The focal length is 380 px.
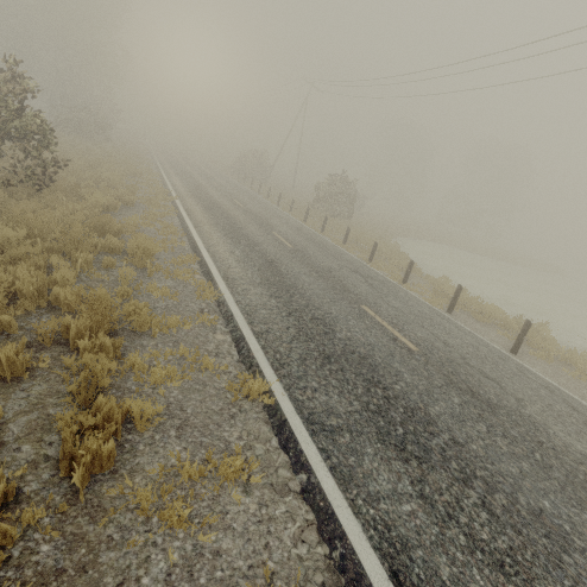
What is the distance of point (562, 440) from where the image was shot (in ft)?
20.3

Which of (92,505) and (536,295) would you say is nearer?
(92,505)

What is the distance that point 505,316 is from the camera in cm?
1340

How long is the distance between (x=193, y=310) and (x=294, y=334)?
6.69ft

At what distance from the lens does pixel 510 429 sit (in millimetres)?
5994

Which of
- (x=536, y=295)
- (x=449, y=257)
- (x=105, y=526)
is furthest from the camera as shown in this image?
(x=449, y=257)

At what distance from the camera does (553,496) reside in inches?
187

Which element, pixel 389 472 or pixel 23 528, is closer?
pixel 23 528

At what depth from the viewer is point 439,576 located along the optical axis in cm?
339

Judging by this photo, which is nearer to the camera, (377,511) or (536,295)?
(377,511)

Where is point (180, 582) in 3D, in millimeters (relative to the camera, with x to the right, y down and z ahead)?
(-865, 2211, 2963)

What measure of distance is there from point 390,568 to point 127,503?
7.77ft

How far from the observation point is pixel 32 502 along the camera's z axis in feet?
10.2

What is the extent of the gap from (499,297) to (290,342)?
1782 cm

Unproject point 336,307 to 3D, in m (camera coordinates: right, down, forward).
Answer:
(1.06, 0.33, 9.25)

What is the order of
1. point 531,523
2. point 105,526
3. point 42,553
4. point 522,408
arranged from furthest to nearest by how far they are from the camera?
1. point 522,408
2. point 531,523
3. point 105,526
4. point 42,553

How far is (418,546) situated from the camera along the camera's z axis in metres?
3.63

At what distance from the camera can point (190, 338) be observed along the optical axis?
6.46 meters

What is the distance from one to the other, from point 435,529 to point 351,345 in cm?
382

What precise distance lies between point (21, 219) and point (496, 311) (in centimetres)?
1437
